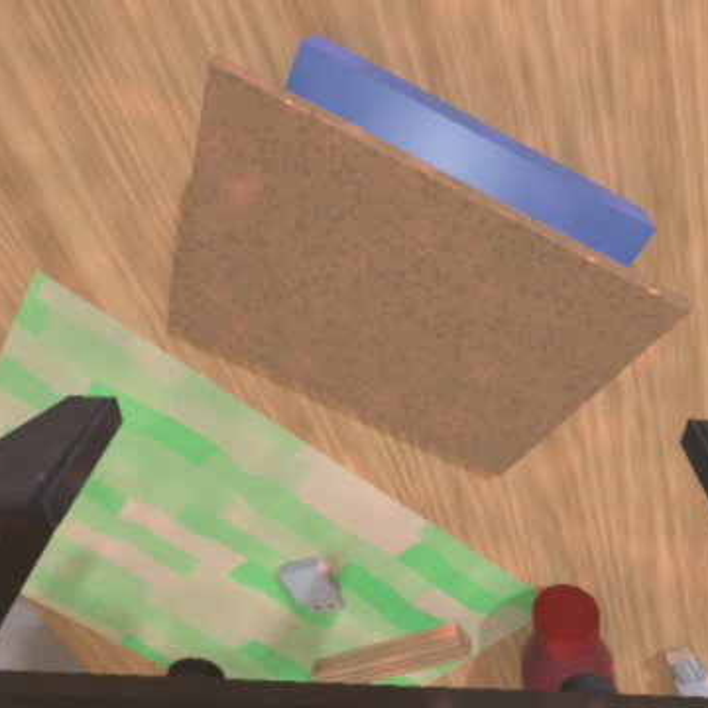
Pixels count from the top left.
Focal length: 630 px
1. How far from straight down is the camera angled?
Approximately 34°.
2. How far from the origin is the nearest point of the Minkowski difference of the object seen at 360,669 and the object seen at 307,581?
Approximately 38 mm.
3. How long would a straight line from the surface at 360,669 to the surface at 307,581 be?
Approximately 73 mm.
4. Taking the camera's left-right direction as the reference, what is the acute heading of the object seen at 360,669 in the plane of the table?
Approximately 35°.
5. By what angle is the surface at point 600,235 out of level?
Approximately 0°.
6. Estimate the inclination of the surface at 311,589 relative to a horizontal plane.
Approximately 1°.
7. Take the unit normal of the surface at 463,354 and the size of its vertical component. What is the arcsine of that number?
Approximately 74°.
